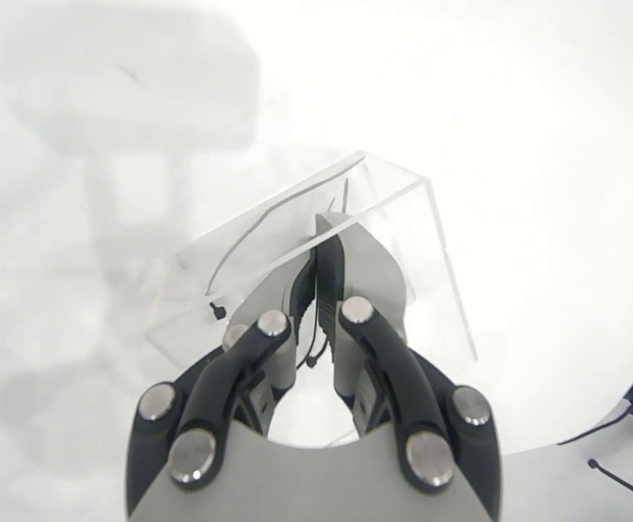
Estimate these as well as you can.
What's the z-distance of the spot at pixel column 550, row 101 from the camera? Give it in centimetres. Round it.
14 centimetres
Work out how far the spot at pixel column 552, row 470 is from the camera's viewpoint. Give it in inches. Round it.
86 inches
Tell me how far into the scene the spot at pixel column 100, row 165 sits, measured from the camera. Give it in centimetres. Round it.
11 centimetres
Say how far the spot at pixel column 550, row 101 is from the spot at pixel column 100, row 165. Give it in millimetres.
189 millimetres
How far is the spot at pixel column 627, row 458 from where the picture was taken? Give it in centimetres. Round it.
243 centimetres
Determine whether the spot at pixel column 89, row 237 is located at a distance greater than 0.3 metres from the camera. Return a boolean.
false
